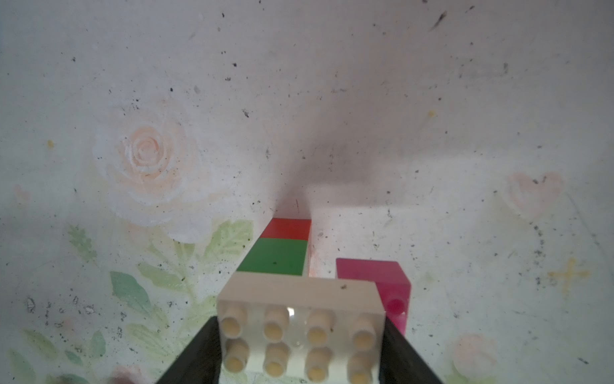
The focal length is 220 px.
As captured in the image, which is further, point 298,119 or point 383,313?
point 298,119

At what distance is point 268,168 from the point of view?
0.170 m

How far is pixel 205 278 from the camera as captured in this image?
0.195 m

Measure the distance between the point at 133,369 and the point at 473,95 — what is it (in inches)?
15.04

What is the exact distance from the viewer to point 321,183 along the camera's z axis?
6.67 inches

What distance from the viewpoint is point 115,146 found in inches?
6.95

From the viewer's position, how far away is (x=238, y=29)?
0.153m

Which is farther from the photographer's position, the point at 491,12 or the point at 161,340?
the point at 161,340

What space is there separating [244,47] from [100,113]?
0.126 meters

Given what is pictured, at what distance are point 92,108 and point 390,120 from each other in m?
0.228

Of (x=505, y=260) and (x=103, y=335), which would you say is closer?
(x=505, y=260)

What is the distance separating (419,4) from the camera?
0.142 m

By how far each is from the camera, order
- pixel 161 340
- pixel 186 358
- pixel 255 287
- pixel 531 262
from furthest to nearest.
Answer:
pixel 161 340 > pixel 531 262 > pixel 255 287 > pixel 186 358

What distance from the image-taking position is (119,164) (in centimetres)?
18.0

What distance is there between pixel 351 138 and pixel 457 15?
0.298ft

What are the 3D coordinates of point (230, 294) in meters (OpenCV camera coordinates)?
(-0.030, 0.037, 0.085)

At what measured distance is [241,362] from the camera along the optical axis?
3.20 inches

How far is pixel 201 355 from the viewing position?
70 millimetres

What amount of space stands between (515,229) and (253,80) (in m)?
0.212

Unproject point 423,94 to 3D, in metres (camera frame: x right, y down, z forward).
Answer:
(0.077, -0.060, 0.152)

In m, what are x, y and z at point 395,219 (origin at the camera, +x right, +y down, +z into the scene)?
(0.067, 0.020, 0.171)

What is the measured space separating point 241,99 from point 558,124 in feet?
0.688

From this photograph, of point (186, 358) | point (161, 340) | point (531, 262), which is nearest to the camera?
point (186, 358)
